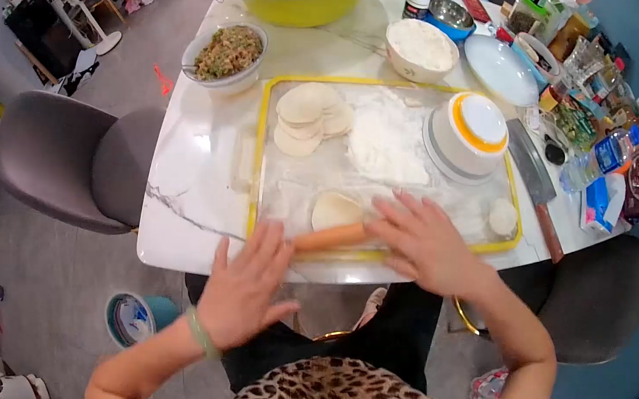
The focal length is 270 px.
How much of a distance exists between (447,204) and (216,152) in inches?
14.42

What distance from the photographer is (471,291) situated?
0.916 ft

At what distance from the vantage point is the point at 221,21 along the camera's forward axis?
506mm

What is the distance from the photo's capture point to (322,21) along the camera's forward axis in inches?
20.06

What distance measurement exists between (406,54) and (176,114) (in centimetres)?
42.2

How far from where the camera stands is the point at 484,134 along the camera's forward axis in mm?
316

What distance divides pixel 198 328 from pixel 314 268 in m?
0.17

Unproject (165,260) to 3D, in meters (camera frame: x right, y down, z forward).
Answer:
(-0.239, 0.102, 0.361)

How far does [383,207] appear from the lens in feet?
1.09

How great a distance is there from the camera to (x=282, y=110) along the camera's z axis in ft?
1.30

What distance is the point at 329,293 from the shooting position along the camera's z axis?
105.2 cm

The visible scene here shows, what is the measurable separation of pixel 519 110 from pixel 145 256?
77.8 centimetres

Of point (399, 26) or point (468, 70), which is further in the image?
point (468, 70)

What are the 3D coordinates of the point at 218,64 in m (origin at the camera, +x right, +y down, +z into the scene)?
(-0.149, -0.200, 0.338)

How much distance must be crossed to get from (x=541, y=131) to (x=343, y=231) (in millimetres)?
507

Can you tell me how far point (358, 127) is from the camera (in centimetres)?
39.4

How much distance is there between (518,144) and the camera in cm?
41.3

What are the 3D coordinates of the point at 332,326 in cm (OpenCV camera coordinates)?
(6.3, 54.1, 104.8)

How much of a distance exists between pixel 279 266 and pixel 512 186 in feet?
1.31
